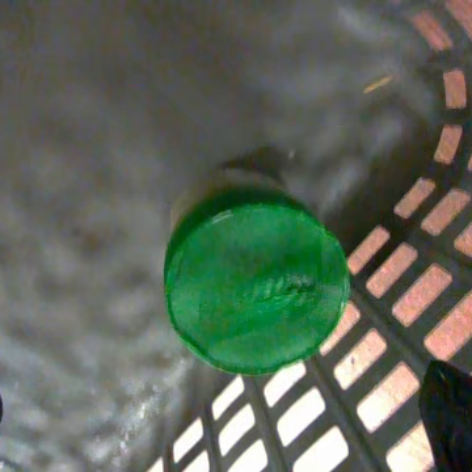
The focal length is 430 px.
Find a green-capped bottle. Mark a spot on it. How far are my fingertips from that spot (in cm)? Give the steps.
Where the fingertips would meet: at (209, 387), depth: about 9.5 cm
Green-capped bottle: at (255, 278), depth: about 14.5 cm
Forward = object depth - fingertip depth = 14.5 - 9.5 = 5.0 cm
Right of the fingertips: about 1.5 cm
Down from the fingertips: about -2.0 cm
Distance = sqrt(forward^2 + right^2 + down^2) = sqrt(5.0^2 + 1.5^2 + (-2.0)^2) = 5.6 cm
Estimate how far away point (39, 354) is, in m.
0.244
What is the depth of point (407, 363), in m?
0.156
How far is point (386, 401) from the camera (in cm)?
15.4
